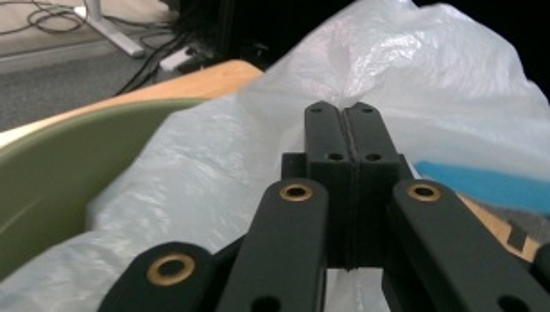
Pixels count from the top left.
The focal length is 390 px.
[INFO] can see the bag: Yes
